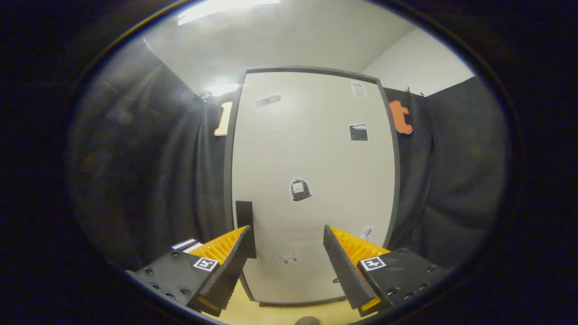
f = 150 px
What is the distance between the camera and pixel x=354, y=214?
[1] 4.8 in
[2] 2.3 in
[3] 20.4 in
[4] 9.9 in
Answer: [4]
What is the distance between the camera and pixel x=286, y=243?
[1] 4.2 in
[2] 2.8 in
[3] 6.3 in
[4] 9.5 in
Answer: [4]
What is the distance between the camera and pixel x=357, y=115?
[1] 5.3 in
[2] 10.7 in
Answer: [2]
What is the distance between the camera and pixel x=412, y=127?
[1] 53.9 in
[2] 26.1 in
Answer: [2]
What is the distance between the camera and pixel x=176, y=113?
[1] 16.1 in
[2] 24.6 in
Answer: [2]
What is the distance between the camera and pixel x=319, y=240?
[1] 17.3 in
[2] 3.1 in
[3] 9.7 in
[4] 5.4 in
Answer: [3]
